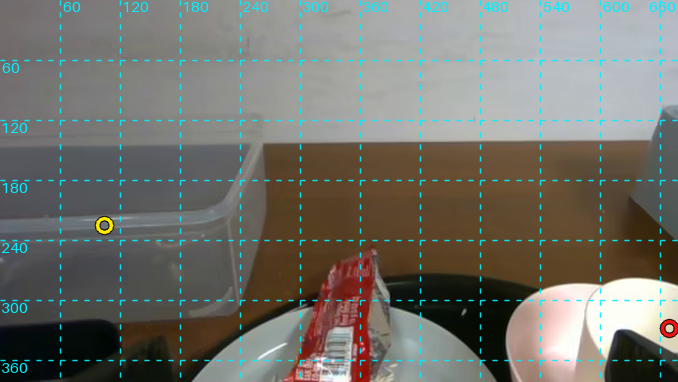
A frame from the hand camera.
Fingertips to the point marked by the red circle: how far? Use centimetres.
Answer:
23.8 cm
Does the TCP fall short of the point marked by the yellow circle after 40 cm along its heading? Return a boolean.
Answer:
false
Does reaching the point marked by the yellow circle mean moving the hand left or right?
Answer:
left
